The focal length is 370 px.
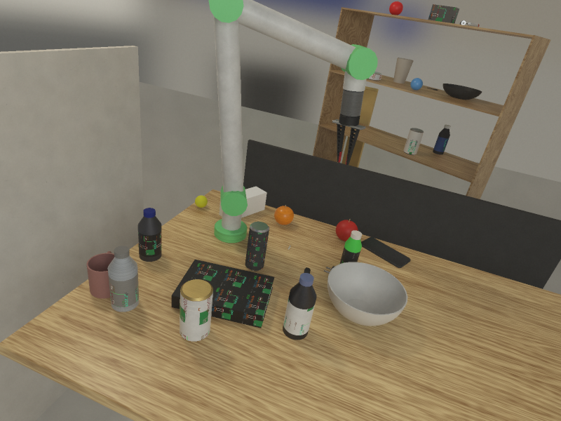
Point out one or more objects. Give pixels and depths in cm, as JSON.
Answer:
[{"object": "can", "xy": [257, 245], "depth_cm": 99.7}, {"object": "phone", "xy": [386, 252], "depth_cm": 121.2}, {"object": "bottle", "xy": [123, 281], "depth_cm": 80.5}, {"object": "mug", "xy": [99, 278], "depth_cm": 84.3}]

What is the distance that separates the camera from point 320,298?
0.981 meters

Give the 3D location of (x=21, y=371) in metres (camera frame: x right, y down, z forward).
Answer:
(-0.860, 0.534, 1.244)

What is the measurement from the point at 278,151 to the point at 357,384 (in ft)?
3.562

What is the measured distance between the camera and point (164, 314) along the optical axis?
855 mm

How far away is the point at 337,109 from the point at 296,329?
164.8 centimetres

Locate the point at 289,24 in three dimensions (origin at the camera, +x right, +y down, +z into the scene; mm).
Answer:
(23, -444, 893)

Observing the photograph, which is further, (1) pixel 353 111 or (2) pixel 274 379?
(1) pixel 353 111

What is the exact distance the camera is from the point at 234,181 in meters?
1.064

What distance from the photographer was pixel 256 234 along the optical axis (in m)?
0.980

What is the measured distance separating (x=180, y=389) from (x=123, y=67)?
1.070 m

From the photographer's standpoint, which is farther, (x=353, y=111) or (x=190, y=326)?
(x=353, y=111)

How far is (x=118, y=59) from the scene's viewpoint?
49.48 inches

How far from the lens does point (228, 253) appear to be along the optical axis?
3.596ft

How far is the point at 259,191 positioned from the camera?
132.4 cm

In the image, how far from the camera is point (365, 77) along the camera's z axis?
97.0cm

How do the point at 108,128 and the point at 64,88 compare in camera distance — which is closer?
the point at 64,88

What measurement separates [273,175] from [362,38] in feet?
3.321
